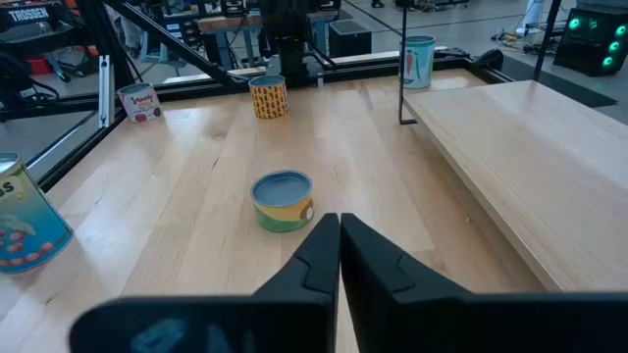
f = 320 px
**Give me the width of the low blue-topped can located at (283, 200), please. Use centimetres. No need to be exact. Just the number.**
6

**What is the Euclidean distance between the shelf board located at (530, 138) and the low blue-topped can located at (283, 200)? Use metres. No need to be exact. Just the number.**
0.27

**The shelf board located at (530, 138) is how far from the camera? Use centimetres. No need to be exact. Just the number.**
34

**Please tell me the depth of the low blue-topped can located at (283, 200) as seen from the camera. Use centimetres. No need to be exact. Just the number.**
33

